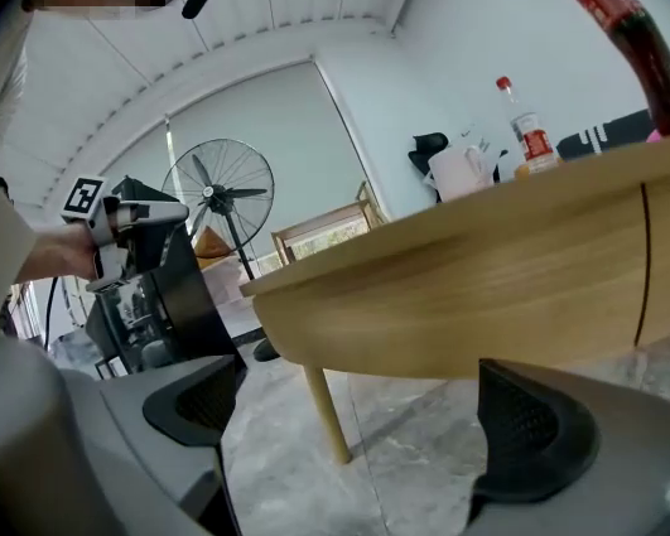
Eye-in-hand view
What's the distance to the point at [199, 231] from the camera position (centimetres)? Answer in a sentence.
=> Along the camera's viewing axis, the point at [199, 231] is 108.2 centimetres out.
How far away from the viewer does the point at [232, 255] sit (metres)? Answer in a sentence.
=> From where the picture was taken, the point at [232, 255] is about 1.242 metres away.
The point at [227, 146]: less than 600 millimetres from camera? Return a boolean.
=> false
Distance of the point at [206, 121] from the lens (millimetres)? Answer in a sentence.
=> Seen from the camera, the point at [206, 121] lies at a depth of 1461 millimetres.
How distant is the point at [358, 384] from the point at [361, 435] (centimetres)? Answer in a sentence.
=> The vector from the point at [361, 435] to the point at [358, 384] has a length of 20.8 centimetres.
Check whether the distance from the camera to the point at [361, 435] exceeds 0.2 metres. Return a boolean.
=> true
